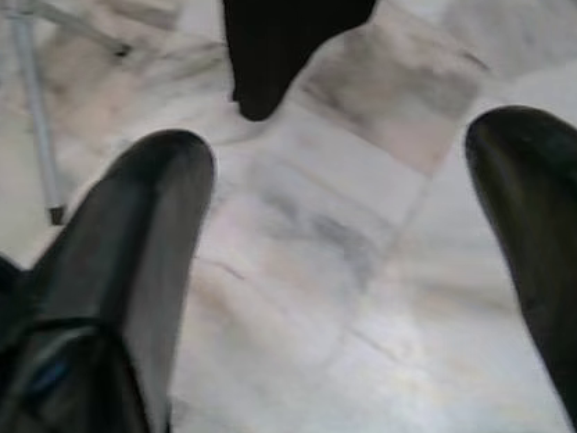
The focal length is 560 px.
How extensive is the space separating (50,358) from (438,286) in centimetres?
78.5

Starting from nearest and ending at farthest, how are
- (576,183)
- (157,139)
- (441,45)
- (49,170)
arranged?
(576,183), (157,139), (49,170), (441,45)

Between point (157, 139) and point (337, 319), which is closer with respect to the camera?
point (157, 139)

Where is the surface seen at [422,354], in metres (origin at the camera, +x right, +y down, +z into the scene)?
(0.178, 0.184, 0.773)

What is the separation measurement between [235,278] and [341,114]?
0.36m

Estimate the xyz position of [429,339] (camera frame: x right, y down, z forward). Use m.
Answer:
(0.189, 0.165, 0.781)

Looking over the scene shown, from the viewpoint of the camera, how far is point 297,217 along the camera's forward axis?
34.76 inches

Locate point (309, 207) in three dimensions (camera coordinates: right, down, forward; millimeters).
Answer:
(33, -15, 890)

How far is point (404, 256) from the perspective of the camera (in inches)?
33.13

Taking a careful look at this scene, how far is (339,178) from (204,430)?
0.43m

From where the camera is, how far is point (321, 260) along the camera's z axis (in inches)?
33.28

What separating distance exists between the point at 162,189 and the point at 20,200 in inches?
38.10

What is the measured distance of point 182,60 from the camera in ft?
3.65

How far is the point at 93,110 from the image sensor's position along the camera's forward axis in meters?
1.05

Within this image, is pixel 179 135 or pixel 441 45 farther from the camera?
pixel 441 45

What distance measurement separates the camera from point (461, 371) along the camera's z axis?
0.76 metres

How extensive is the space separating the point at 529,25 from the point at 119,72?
0.81 meters

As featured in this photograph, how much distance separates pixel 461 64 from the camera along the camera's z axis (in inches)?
40.44

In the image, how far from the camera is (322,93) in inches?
39.96

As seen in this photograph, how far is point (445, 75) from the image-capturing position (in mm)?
1016

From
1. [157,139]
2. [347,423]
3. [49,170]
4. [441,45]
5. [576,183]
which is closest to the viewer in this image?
[576,183]

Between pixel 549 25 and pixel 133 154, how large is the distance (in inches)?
45.78

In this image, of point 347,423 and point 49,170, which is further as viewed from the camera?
point 49,170
